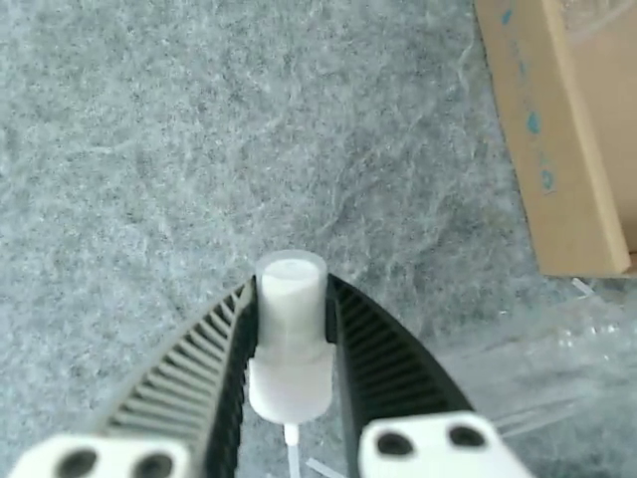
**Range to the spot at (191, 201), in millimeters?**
189 mm.

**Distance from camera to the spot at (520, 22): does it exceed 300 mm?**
No.

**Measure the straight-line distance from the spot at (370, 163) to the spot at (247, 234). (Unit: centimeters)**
6 cm.

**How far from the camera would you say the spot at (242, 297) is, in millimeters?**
119 mm.

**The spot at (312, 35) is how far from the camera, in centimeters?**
20 cm.

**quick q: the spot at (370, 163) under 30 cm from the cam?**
Yes.

